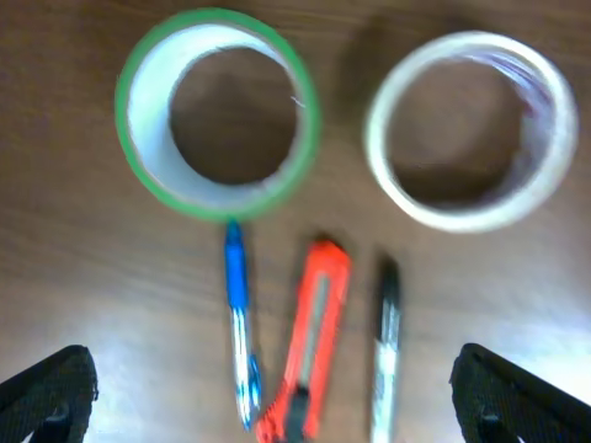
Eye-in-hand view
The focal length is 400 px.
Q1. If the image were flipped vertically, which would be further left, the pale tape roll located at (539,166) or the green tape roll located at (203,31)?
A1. the green tape roll

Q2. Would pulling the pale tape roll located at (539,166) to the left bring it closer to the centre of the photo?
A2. yes

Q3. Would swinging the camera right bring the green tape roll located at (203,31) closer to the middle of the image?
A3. no

